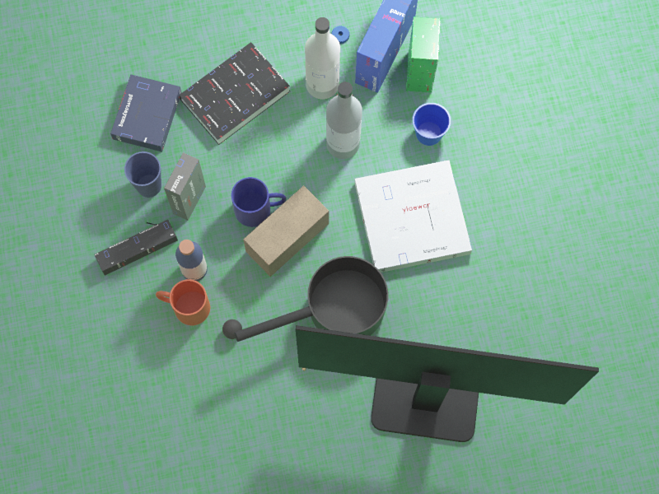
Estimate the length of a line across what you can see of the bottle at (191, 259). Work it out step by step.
True span ≈ 5.3 cm
Opposite edges: (179, 264), (203, 256)
Span in pixels = √((203 - 179)² + (264 - 256)²) = 25 px
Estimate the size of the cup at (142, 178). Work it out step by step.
True span ≈ 9.5 cm
Opposite edges: (142, 151), (142, 195)
Span in pixels = 195 - 151 = 44 px
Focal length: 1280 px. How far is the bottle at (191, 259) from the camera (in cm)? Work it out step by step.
Depth = focal length · true span / span in pixels = 1280 · 5.3 / 25 = 271.4 cm
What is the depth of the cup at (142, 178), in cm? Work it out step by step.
Depth = focal length · true span / span in pixels = 1280 · 9.5 / 44 = 276.4 cm
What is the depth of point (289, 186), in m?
2.859
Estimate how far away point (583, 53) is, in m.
2.956
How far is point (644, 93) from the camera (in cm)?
292.8
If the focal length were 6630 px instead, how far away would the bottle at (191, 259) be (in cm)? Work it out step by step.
Depth = focal length · true span / span in pixels = 6630 · 5.3 / 25 = 1405.6 cm
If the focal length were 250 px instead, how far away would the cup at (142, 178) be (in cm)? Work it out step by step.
Depth = focal length · true span / span in pixels = 250 · 9.5 / 44 = 54.0 cm
